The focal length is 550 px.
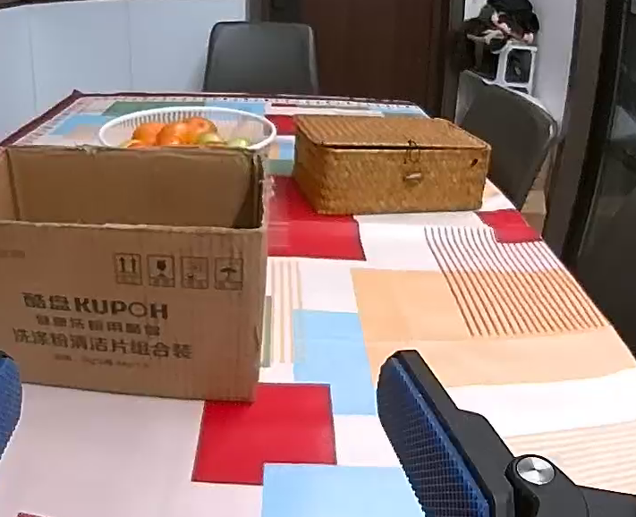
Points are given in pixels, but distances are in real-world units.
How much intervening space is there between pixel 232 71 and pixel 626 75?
4.685 ft

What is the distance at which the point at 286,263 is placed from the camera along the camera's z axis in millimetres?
598

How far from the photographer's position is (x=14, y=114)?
1819mm

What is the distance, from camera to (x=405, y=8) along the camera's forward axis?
2.427m

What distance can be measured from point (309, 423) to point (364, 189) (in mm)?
382

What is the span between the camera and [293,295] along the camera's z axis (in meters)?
0.541

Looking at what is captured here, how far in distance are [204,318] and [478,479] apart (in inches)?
11.44

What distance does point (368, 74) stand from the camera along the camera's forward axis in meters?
2.575

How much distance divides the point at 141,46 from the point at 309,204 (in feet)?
5.207

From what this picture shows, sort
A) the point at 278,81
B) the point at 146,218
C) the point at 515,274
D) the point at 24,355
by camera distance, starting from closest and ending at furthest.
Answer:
the point at 24,355, the point at 146,218, the point at 515,274, the point at 278,81

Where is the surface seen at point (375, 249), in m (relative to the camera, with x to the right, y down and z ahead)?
(0.067, -0.010, 0.641)

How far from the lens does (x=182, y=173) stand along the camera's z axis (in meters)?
0.453

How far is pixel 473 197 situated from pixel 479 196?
1.2 centimetres

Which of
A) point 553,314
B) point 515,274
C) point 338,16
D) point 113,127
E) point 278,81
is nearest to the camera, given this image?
point 553,314

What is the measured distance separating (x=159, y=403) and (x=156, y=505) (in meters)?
0.096

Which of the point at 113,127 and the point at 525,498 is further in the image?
the point at 113,127

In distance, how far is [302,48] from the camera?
1814 millimetres

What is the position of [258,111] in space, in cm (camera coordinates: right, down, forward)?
(-12.4, -31.9, 116.6)

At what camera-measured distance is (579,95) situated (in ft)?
6.083

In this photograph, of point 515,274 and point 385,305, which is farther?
point 515,274

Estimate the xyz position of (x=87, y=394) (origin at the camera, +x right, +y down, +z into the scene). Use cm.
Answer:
(-17.2, 10.8, 38.9)

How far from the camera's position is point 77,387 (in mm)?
389

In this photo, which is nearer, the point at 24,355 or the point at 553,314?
the point at 24,355
